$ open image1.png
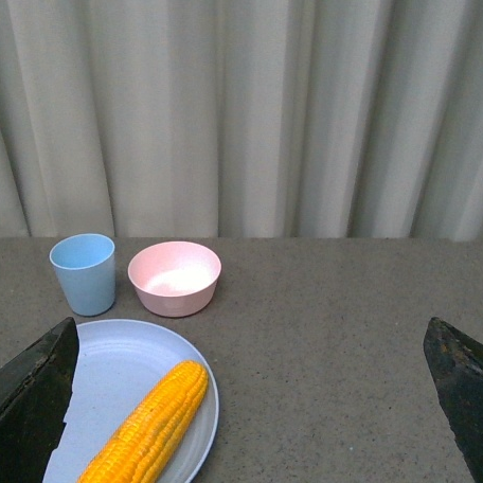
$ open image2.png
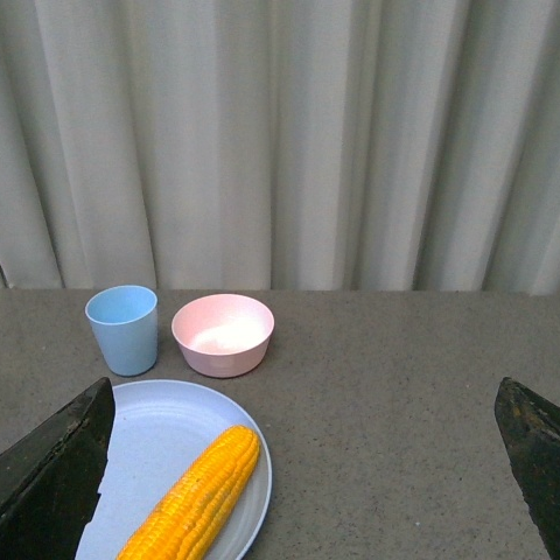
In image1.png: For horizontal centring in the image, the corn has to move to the right.
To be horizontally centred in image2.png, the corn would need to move right.
